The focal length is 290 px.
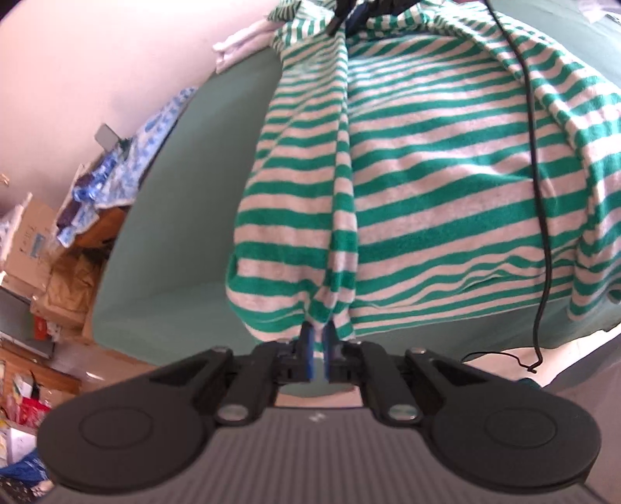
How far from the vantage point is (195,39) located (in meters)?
0.616

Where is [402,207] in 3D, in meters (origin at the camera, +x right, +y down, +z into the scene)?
(0.041, -0.025, 0.139)

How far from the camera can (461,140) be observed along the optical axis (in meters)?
0.142

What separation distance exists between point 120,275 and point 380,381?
1.005 ft

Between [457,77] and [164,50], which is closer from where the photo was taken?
[457,77]

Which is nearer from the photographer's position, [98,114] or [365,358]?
[365,358]

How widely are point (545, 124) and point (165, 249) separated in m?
0.309

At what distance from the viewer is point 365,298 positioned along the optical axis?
0.476 feet

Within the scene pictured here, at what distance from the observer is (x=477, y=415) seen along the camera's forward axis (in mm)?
51

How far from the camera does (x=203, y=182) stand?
26.3 centimetres

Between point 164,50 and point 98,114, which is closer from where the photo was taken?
point 164,50

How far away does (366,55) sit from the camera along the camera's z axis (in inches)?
9.73

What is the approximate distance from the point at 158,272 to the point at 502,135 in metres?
0.278

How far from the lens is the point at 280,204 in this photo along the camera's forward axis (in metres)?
0.148

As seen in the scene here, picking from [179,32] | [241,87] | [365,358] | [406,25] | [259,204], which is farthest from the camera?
[179,32]

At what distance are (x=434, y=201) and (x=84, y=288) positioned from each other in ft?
4.481

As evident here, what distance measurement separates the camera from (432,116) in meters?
0.158

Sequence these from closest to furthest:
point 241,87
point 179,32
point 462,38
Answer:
point 462,38, point 241,87, point 179,32

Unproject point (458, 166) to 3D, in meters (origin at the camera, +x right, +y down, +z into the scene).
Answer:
(0.072, -0.048, 0.132)

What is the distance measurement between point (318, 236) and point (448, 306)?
0.085 m

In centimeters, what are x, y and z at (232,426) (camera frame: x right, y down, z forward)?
(-1.9, 3.7, 5.3)

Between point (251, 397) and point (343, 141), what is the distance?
139 millimetres

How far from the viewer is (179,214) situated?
256 mm
